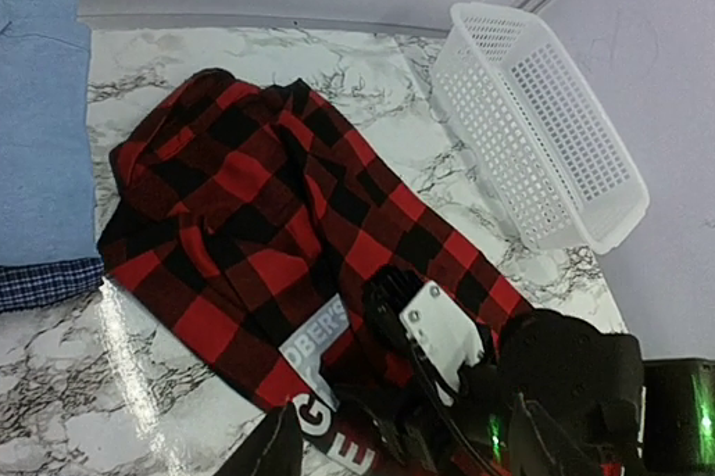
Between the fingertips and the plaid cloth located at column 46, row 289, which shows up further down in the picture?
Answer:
the fingertips
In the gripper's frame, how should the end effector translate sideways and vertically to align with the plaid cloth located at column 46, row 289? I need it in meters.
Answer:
0.219 m left; 0.065 m down
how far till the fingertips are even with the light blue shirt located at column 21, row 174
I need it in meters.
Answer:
around 0.128 m
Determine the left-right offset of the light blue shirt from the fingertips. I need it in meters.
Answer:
0.219 m left
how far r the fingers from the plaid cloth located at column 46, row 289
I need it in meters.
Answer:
around 0.256 m
